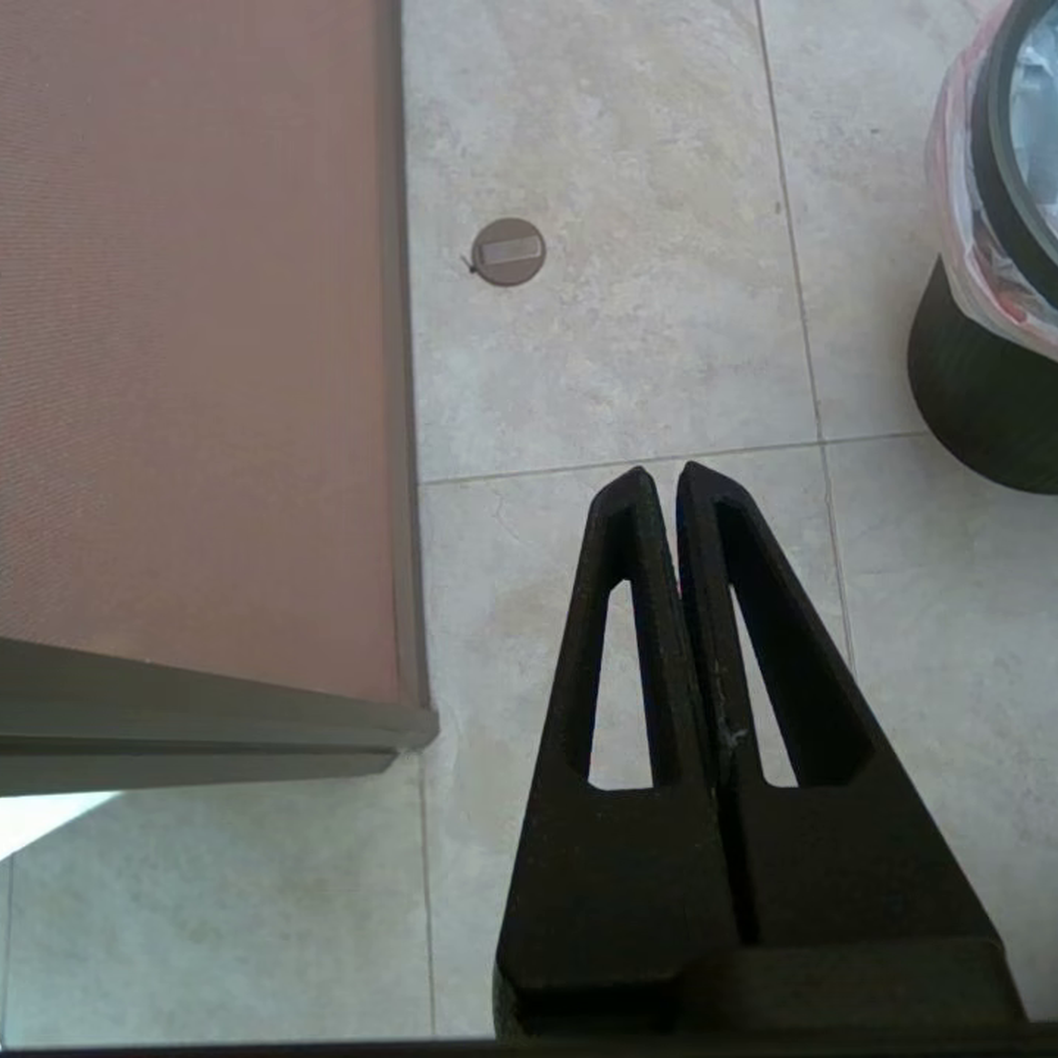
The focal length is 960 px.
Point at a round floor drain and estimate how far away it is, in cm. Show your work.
Pixel: (507, 247)
Opposite edges: (472, 252), (544, 252)
Size in the image = 544 - 472 = 72 px
True size ~ 5.8 cm
Depth = focal length * true size / size in the image = 960 * 5.8 / 72 = 77.3 cm
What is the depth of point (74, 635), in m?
0.29
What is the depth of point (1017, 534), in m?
0.68
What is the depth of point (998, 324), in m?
0.45
